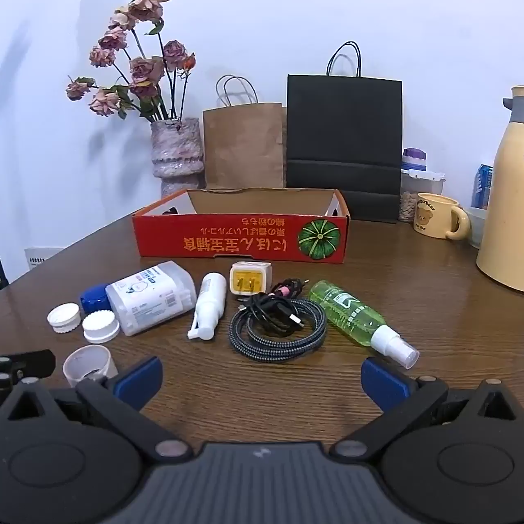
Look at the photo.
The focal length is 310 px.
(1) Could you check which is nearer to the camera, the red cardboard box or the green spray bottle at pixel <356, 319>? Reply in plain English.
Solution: Depth-wise, of the red cardboard box and the green spray bottle at pixel <356, 319>, the nearer is the green spray bottle.
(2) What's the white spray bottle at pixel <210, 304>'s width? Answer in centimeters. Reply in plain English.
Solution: The width across the white spray bottle at pixel <210, 304> works out to 2.8 centimetres.
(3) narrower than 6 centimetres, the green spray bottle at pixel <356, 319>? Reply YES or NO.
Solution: YES.
